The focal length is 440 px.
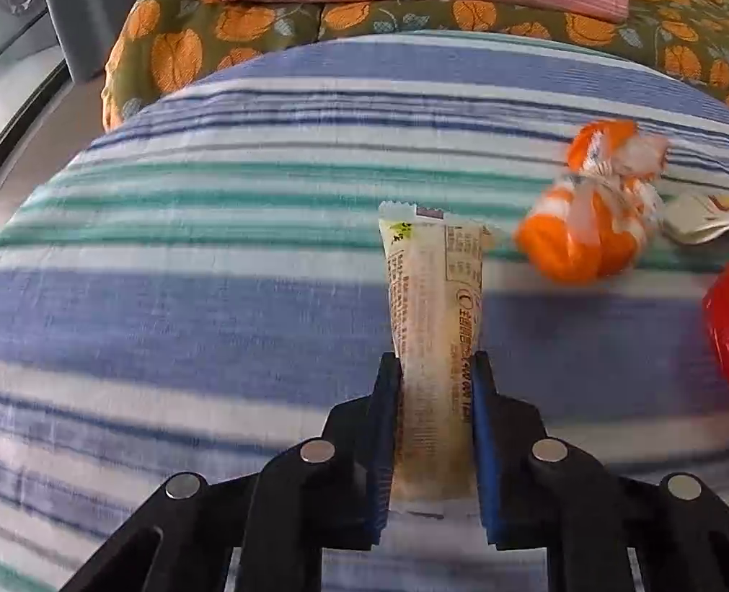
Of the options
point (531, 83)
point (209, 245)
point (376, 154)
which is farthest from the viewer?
point (531, 83)

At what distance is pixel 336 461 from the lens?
0.081 m

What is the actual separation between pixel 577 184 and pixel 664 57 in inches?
9.97

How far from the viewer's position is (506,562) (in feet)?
0.363

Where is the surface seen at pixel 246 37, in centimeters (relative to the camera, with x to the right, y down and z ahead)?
(-9.6, -18.9, 28.3)

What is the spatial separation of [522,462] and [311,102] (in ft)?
0.699

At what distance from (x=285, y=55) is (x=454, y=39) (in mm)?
119

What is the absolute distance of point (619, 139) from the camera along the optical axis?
162 millimetres

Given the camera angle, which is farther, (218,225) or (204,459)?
(218,225)

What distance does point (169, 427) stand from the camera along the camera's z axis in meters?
0.138

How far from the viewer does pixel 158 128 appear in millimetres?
224

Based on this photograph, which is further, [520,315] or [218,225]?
[218,225]

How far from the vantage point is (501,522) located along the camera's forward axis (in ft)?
0.214

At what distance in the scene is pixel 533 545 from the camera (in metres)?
0.066

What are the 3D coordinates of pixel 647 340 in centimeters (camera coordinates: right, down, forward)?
(10.7, 1.9, 14.4)

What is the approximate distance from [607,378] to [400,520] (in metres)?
0.087

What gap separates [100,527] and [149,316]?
0.276 feet

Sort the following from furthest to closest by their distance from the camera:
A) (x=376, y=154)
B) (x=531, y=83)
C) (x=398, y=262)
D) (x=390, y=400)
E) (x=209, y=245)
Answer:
(x=531, y=83) → (x=376, y=154) → (x=209, y=245) → (x=398, y=262) → (x=390, y=400)

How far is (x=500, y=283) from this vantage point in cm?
16.2

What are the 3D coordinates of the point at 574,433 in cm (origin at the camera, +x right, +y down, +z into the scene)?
(6.8, 4.7, 13.0)

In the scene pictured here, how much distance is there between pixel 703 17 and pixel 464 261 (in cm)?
43.9

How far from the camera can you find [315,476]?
0.255 feet
